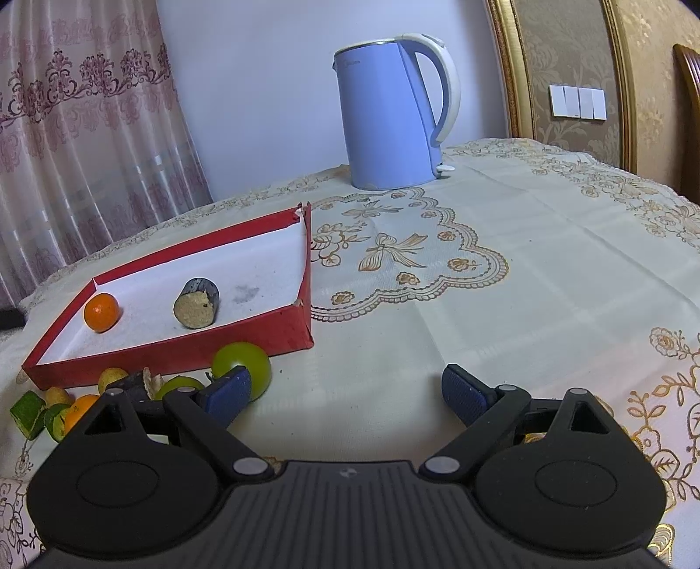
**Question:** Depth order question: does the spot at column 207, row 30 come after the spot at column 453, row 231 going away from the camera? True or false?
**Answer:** True.

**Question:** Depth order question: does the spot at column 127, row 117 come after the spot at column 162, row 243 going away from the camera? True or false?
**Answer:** True.

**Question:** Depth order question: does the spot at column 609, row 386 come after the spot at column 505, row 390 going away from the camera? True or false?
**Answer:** True.

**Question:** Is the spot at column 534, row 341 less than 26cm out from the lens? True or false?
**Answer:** True.

